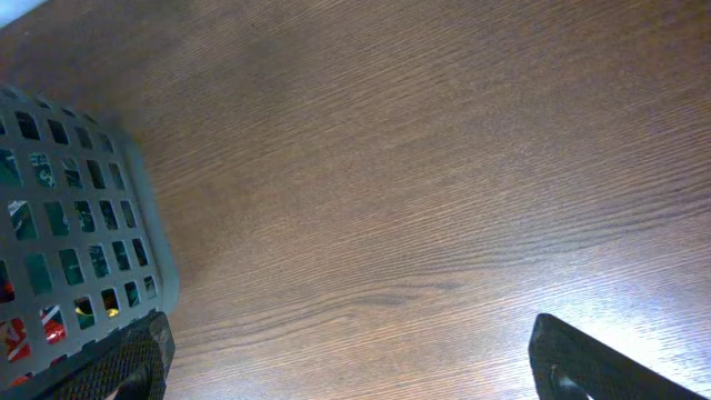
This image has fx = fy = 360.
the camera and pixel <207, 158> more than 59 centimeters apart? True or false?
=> False.
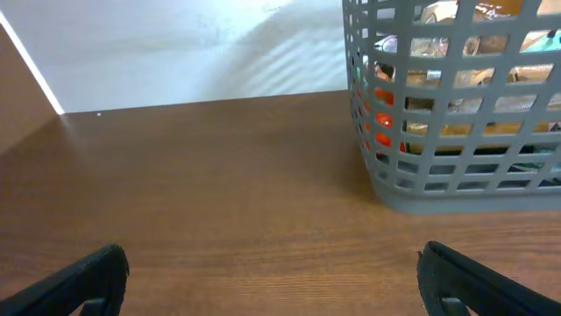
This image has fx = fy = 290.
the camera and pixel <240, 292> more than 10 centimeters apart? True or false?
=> True.
